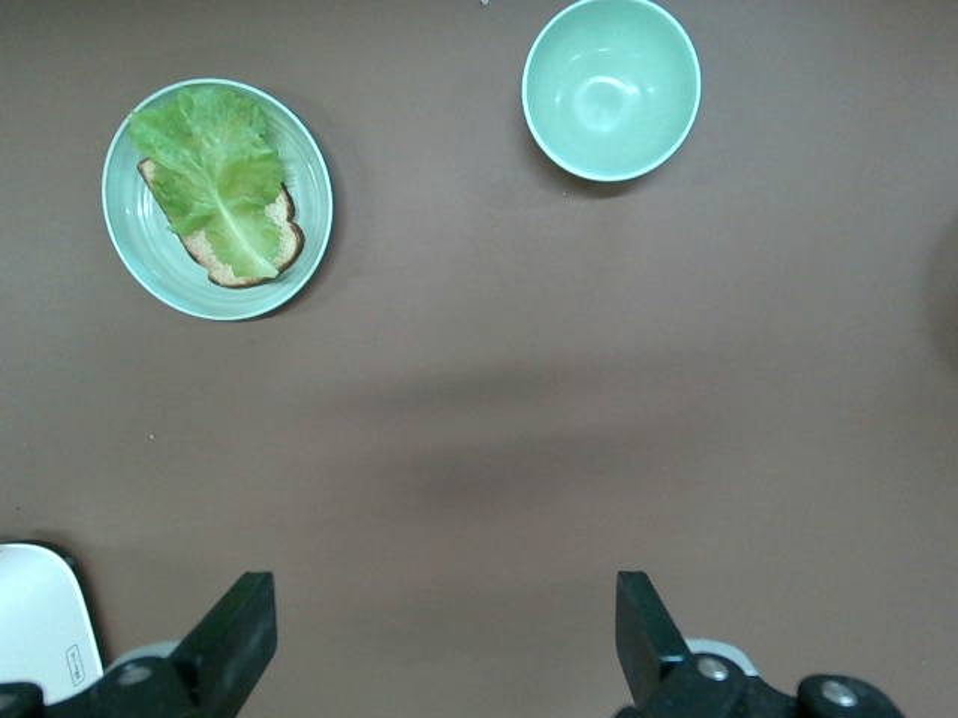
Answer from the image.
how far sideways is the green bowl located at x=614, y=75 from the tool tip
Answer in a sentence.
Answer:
Centering the tool tip on the green bowl located at x=614, y=75 calls for a sideways translation of 0.116 meters right.
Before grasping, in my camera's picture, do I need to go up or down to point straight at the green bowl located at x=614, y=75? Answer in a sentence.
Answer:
To be aimed dead at the green bowl located at x=614, y=75, I should move in my camera view up.
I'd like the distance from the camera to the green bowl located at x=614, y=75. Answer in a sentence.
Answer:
The estimated depth of the green bowl located at x=614, y=75 from the camera is 0.471 meters.
